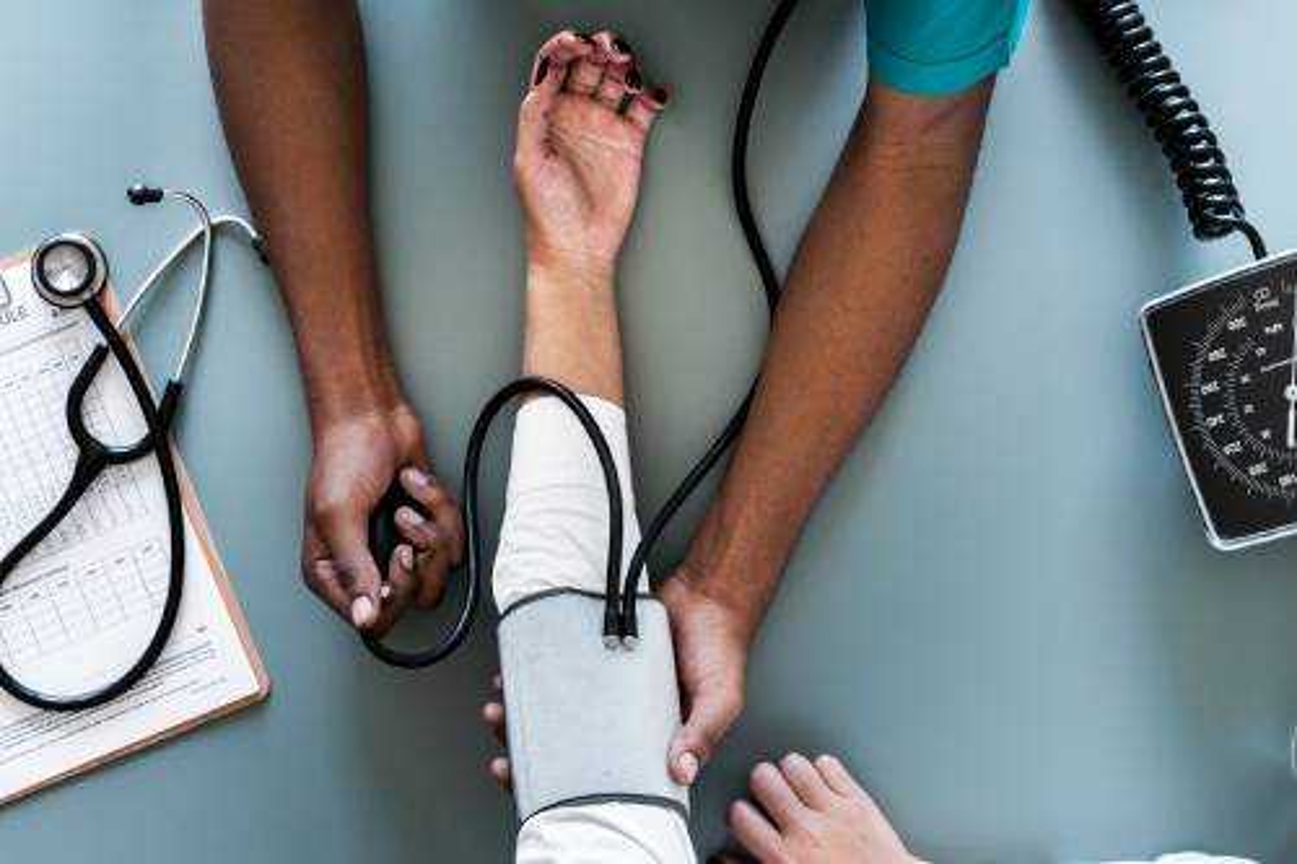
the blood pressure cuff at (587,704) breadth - 14.0 cm
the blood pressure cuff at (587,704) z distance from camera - 119.2 cm
